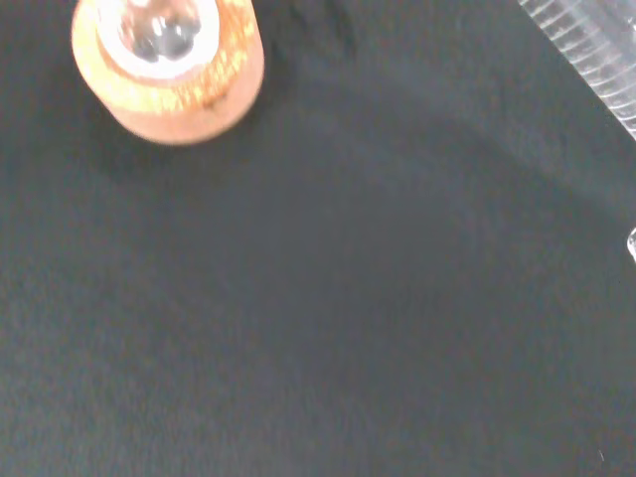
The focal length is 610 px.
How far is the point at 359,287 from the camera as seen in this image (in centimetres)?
26.7

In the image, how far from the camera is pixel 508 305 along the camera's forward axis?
0.864 ft

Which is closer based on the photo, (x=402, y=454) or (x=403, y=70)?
(x=402, y=454)

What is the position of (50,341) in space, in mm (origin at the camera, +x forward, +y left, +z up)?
(264, 117, -44)

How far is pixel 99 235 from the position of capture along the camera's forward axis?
0.276m

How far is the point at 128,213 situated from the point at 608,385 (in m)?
0.221

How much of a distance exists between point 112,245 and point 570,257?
20.3cm

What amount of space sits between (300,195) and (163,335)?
8.7cm

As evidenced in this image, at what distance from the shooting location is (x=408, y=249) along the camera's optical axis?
27.1 centimetres

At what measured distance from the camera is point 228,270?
271mm

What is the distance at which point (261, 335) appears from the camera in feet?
0.862

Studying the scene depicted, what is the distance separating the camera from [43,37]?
303 millimetres

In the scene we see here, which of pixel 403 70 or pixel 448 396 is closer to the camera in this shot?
pixel 448 396

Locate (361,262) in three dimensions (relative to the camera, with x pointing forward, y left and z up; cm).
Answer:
(27.0, -1.8, -1.0)

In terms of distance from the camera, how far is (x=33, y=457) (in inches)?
9.93

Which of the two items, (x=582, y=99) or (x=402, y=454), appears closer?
(x=402, y=454)

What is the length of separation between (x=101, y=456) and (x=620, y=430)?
213 millimetres
